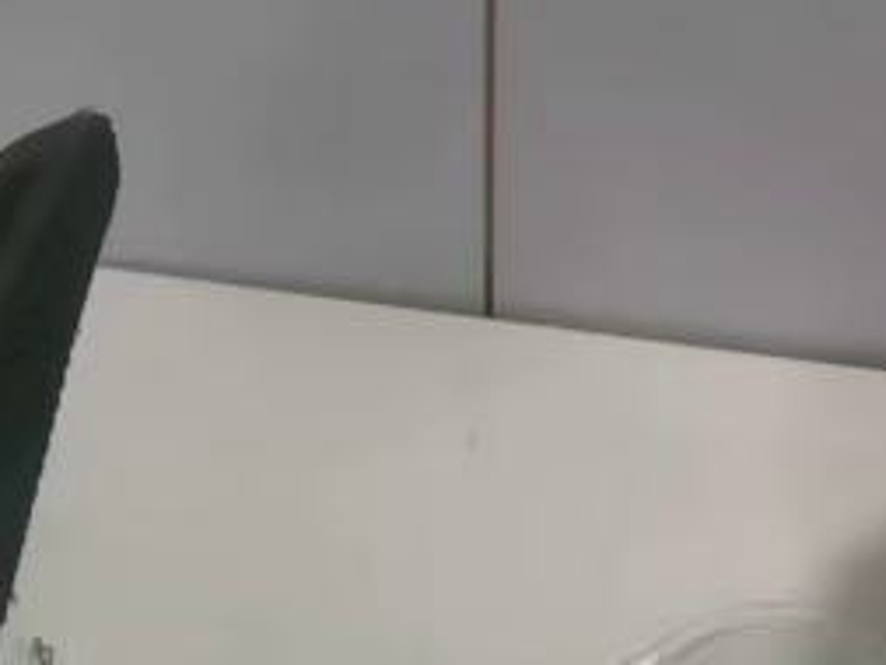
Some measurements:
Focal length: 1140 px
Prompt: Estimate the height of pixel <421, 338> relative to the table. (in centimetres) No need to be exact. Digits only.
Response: 0

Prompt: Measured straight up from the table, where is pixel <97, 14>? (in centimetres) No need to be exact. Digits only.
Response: 13

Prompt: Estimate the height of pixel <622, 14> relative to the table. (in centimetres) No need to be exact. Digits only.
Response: 14

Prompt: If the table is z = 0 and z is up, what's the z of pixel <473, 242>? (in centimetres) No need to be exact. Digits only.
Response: 4

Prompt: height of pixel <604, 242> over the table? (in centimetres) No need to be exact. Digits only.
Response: 5

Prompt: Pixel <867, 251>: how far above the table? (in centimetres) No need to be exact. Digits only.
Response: 6

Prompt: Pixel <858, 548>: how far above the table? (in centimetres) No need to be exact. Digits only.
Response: 0

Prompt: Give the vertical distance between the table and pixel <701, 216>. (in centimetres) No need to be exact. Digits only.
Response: 6

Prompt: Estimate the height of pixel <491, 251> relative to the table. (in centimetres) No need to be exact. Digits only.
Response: 3

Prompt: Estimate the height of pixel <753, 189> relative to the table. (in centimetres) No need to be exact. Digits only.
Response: 8

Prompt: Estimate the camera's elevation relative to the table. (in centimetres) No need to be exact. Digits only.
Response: 33

